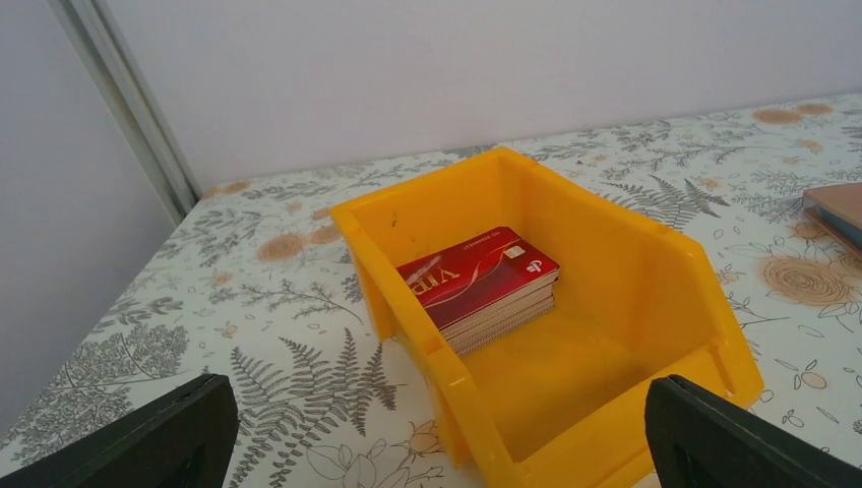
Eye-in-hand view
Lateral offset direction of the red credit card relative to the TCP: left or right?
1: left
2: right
2
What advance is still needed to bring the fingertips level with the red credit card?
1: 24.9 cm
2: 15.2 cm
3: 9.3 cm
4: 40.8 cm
2
